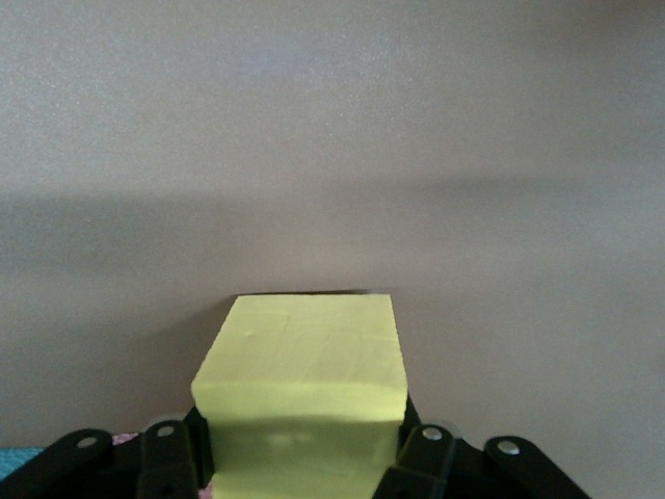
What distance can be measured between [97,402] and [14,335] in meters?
0.044

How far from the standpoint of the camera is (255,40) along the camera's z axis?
150 mm

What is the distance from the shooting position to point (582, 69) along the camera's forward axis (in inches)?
6.81

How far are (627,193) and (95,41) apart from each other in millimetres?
236

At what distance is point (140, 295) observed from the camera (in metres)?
0.167

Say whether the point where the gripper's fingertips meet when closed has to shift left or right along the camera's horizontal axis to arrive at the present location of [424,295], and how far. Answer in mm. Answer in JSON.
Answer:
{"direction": "right", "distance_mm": 52}

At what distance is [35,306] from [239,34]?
134mm

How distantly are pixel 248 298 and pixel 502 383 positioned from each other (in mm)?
137

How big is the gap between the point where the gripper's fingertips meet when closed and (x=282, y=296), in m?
0.046

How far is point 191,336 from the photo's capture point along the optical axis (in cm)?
17.5

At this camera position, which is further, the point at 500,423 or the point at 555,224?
the point at 500,423

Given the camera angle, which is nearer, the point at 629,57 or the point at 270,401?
the point at 270,401

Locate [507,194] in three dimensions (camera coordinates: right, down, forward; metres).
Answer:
(0.078, -0.027, 0.182)

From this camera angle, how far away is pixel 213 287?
0.171 m

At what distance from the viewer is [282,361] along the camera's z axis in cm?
12.6

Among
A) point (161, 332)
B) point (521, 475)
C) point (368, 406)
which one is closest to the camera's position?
point (521, 475)

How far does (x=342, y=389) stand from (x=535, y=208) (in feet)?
0.426

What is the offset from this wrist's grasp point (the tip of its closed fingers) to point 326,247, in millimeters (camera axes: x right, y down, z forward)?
(6, -65, 10)

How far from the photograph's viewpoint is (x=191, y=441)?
11.4cm

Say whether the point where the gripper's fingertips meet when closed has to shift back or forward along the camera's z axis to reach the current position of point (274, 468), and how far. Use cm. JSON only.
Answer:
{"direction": "back", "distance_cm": 4.0}

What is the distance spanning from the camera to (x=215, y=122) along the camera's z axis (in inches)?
6.11

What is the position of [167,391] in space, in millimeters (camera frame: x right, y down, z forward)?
(-75, 62, 180)

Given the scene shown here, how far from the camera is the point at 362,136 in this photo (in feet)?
0.542

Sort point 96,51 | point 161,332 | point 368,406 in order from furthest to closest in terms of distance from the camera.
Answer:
1. point 161,332
2. point 96,51
3. point 368,406

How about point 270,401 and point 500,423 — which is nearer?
point 270,401

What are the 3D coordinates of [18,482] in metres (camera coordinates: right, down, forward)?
(-0.071, 0.051, 0.090)

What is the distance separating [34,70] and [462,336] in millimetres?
206
